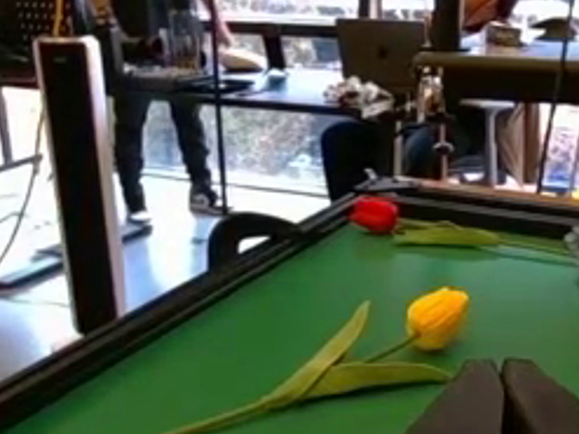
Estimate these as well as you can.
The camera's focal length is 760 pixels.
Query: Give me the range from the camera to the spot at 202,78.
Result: 2.64 metres
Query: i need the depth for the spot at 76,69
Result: 2.16 metres
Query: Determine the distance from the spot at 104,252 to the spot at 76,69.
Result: 0.50 metres
